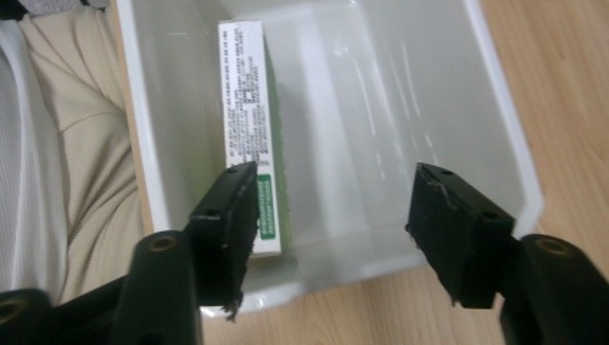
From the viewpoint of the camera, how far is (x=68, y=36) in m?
0.339

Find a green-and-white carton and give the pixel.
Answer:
(247, 130)

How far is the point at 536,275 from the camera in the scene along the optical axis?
0.190 ft

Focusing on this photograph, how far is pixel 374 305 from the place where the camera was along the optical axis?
26.2cm

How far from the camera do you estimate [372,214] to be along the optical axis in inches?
10.69

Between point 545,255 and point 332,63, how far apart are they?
0.846 feet

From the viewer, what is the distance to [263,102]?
0.569 feet

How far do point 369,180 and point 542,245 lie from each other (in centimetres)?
21.1

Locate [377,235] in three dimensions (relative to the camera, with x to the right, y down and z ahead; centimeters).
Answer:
(6.3, 5.4, 26.8)

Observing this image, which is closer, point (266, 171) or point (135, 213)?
point (266, 171)

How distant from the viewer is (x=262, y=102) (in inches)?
6.83

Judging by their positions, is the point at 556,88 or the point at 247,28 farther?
the point at 556,88

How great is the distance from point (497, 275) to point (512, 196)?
106mm

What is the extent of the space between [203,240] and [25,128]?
12.70 inches

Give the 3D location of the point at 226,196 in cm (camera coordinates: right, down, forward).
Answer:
(-2.0, 0.6, 8.0)

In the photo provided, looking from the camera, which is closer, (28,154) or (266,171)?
(266,171)

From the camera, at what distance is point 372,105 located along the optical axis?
0.285 meters

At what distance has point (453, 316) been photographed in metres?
0.261
